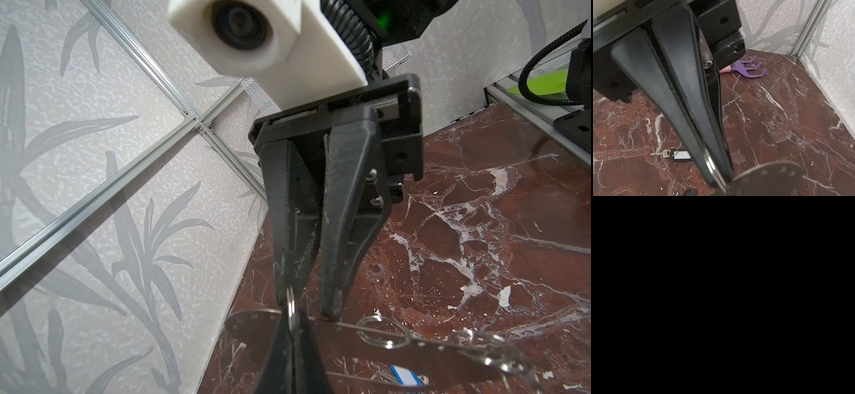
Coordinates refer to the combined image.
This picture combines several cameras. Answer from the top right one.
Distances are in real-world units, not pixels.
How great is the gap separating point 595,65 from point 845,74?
691mm

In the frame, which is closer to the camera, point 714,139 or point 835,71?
point 714,139

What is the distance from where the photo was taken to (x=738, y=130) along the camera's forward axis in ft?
1.62

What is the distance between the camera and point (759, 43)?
821 mm

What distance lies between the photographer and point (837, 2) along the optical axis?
0.69 meters

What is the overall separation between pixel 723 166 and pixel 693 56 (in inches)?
1.88

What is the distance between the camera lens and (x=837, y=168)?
50.4 centimetres

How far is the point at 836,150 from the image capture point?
0.54m

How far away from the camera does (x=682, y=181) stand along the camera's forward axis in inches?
15.12

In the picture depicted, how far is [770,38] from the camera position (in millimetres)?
810

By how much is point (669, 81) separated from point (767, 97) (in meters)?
0.52

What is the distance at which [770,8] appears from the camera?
2.410ft

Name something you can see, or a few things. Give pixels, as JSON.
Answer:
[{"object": "keyring", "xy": [682, 156]}]

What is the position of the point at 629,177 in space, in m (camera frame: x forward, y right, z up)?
(0.362, -0.151, -0.116)

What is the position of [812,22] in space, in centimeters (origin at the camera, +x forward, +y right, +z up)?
(76.6, 30.5, 24.9)

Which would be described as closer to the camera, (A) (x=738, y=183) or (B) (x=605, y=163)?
(A) (x=738, y=183)

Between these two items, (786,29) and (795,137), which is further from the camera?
(786,29)

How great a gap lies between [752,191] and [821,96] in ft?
2.05
